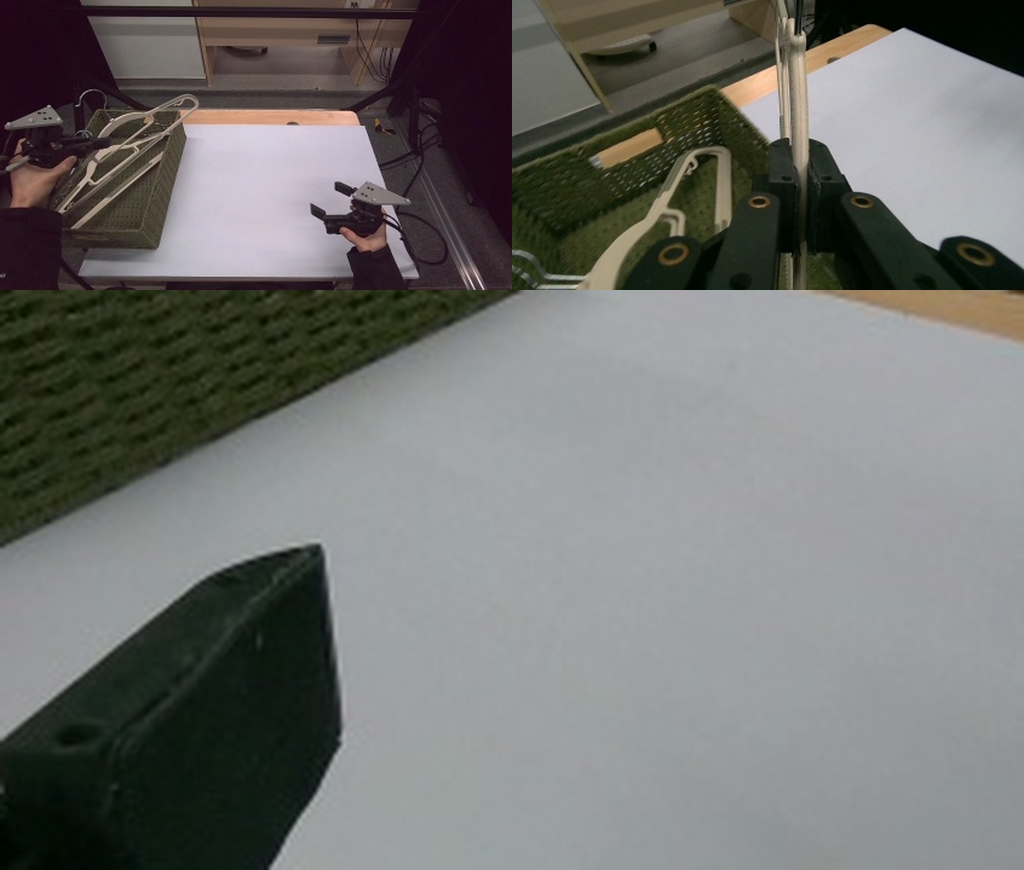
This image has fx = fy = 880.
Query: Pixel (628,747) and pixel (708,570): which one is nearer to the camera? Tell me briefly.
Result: The nearer one is pixel (628,747).
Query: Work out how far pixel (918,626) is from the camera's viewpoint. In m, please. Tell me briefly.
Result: Estimated at 0.281 m.
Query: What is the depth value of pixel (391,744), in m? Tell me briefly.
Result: 0.294 m from the camera.
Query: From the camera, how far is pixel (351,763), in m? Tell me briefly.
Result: 0.290 m or so.
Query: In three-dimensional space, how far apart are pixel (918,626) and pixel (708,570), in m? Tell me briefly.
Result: My estimate is 0.078 m.
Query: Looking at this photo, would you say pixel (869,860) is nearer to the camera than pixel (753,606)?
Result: yes
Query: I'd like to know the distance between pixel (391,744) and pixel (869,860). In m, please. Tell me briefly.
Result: ~0.151 m
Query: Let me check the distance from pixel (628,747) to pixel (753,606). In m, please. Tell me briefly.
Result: The distance is about 0.073 m.
